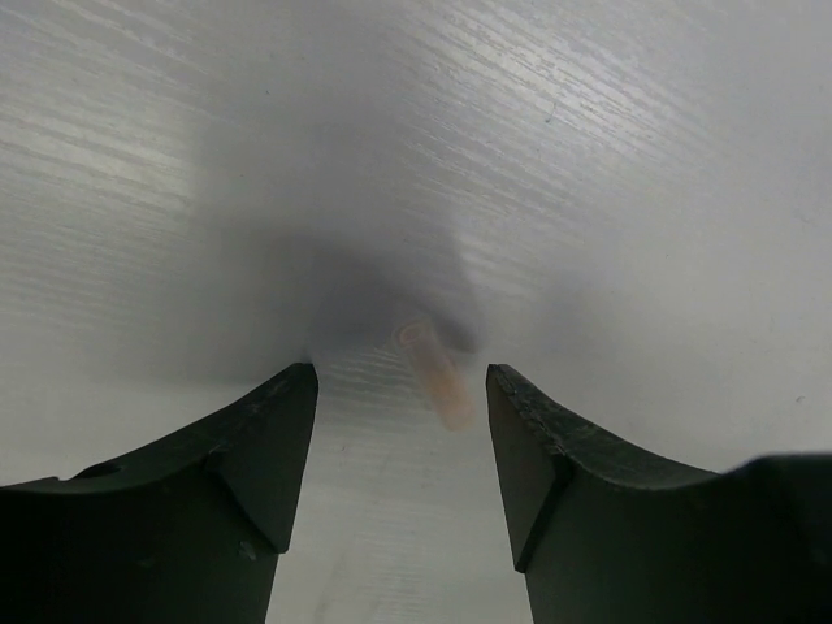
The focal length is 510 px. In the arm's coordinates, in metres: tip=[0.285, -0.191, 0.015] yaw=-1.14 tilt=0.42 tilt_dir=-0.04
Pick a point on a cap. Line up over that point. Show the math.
Cap: at (442, 382)
Spot straight below the gripper: (397, 365)
Gap right in the picture ≈ 0.015 m
Gap up in the picture ≈ -0.009 m
Picture right, in the arm's axes = (cos(yaw), sin(yaw)) = (cos(-1.14), sin(-1.14)) = (0.418, -0.909)
Picture up, in the arm's axes = (-sin(yaw), cos(yaw)) = (0.909, 0.418)
Move = gap right × picture right + gap up × picture up = 0.015 × (0.418, -0.909) + (-0.009) × (0.909, 0.418) = (-0.002, -0.017) m
New position = tip + move = (0.285, -0.191) + (-0.002, -0.017) = (0.283, -0.208) m
Distance to move = √((-0.002)² + (-0.017)²) = 0.017 m
Lined up before the move (within 0.02 m)? 0.017 < 0.02, so yes
